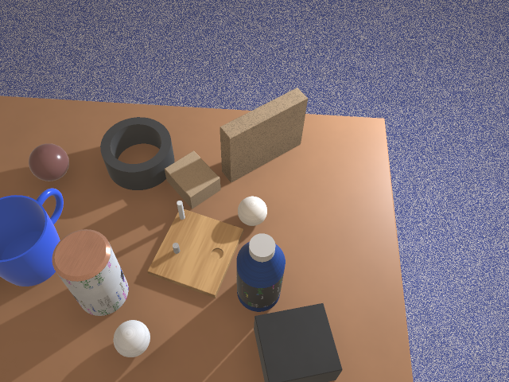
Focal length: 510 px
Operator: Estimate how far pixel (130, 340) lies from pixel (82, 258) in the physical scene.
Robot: 12 cm
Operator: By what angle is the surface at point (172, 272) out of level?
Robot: 0°
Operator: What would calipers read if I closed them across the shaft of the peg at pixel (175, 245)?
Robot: 1 cm
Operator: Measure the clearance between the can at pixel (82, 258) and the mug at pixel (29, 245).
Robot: 4 cm
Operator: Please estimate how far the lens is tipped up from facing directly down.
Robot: 33°
